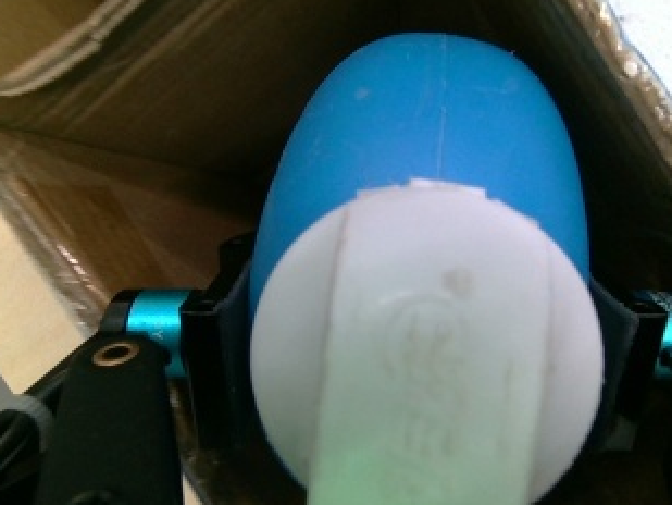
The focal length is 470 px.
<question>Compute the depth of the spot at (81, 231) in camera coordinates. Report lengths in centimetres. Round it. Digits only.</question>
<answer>9</answer>
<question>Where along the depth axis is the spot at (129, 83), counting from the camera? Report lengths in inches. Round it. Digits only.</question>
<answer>4</answer>
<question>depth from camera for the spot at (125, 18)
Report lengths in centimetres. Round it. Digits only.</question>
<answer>8</answer>
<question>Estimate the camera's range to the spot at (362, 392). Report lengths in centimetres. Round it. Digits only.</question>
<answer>6</answer>
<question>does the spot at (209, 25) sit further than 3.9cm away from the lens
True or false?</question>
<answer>true</answer>
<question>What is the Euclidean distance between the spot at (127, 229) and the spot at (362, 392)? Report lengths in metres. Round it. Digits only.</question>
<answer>0.07</answer>
